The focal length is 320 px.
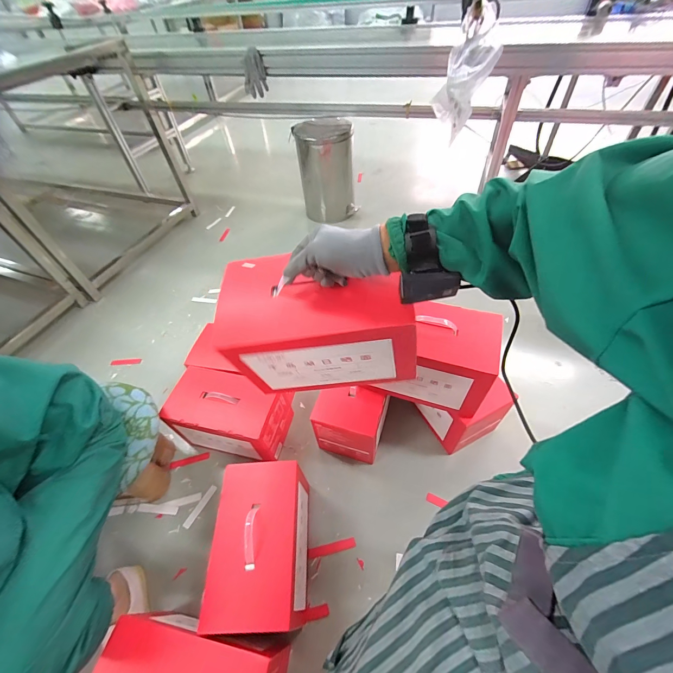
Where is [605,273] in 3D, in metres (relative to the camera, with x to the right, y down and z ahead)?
(0.185, -0.043, 0.220)

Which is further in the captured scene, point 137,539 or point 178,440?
point 178,440

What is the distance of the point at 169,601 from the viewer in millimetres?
779

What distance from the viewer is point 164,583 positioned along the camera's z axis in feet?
2.65

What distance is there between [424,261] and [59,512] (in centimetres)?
71.9

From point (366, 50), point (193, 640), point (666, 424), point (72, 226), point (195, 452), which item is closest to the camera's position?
point (666, 424)

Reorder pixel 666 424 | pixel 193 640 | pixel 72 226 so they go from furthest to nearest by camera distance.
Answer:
pixel 72 226 → pixel 193 640 → pixel 666 424

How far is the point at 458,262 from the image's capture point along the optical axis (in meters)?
0.36

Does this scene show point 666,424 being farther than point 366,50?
No

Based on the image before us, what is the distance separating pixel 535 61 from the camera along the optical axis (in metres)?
1.11

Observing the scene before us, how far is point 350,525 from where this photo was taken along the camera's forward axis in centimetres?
84.7

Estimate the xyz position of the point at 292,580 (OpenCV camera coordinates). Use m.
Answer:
(-0.088, 0.487, 0.641)

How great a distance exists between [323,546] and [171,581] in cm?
38.9

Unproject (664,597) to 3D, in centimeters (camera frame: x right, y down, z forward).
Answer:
(15.4, 12.3, 15.1)

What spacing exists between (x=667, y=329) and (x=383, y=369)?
1.275 feet

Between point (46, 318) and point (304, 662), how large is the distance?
5.534ft

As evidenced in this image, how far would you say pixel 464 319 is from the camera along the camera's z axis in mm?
708

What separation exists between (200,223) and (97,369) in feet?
3.67

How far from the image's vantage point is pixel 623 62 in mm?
1048

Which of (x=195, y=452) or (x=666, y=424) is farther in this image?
(x=195, y=452)

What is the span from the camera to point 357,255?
0.39m

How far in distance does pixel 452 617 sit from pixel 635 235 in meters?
0.38

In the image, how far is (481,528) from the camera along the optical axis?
1.061 feet
